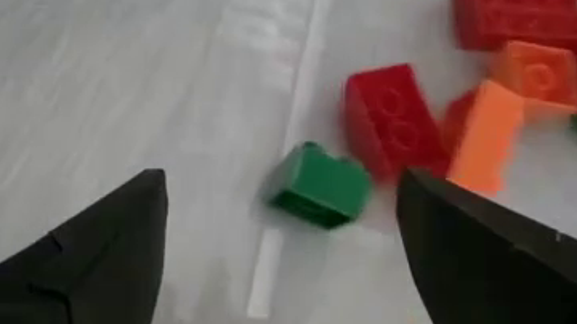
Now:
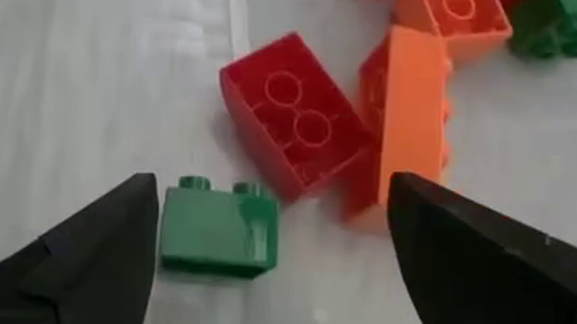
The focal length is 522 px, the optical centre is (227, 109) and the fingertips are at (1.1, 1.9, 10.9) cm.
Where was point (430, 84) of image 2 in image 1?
[503, 130]
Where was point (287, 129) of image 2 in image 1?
[386, 130]
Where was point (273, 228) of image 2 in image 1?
[364, 194]
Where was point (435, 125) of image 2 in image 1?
[498, 161]
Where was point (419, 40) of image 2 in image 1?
[503, 95]
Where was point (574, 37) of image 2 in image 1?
out of view
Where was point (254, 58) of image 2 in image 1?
[374, 74]
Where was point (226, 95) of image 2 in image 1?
[347, 94]
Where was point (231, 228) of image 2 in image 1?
[335, 185]
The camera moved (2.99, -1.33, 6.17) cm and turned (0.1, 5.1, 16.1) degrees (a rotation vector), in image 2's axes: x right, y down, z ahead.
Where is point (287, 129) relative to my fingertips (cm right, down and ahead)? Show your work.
Same point in image 1: (386, 130)
Lens distortion: small
Corrected for the turn = (386, 130) rotated by (-0.1, -5.1, -16.1) degrees = (337, 93)
Disparity in x = 337 − 287 = 50 px
Pixels from centre = 337 − 227 = 110 px
Depth = (focal length × move right − pixels from centre × move ahead) ÷ disparity = (522 × 2.99 − 110 × 6.17) ÷ 50 = (1560.78 − 678.7) ÷ 50 = 882.08 ÷ 50 = 17.6 cm
Right of the camera = (x − centre x) × depth ÷ focal length = (287 − 227) × 17.6 ÷ 522 = 2.0 cm
Down from the camera = (y − centre y) × depth ÷ focal length = (129 − 109) × 17.6 ÷ 522 = 0.7 cm
From the fingertips = (right, down, depth) − fingertips = (2.0, 0.7, 17.6) − (1.1, 1.9, 10.9) = (0.9, -1.2, 6.7) cm
Between the fingers? no
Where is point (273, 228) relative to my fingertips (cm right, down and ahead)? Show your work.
Same point in image 1: (364, 194)
Lens distortion: small
Corrected for the turn = (364, 194) rotated by (-0.1, -5.1, -16.1) degrees = (334, 159)
Disparity in y = 159 − 228 = -69 px
Pixels from centre = 159 − 109 = 50 px
Depth = (focal length × move down − pixels from centre × move ahead) ÷ disparity = (522 × (-1.33) − 50 × 6.17) ÷ (-69) = (-694.26 − 308.5) ÷ (-69) = -1002.76 ÷ (-69) = 14.5 cm
Right of the camera = (x − centre x) × depth ÷ focal length = (273 − 227) × 14.5 ÷ 522 = 1.3 cm
Down from the camera = (y − centre y) × depth ÷ focal length = (228 − 109) × 14.5 ÷ 522 = 3.3 cm
From the fingertips = (right, down, depth) − fingertips = (1.3, 3.3, 14.5) − (1.1, 1.9, 10.9) = (0.2, 1.4, 3.6) cm
Between the fingers? no
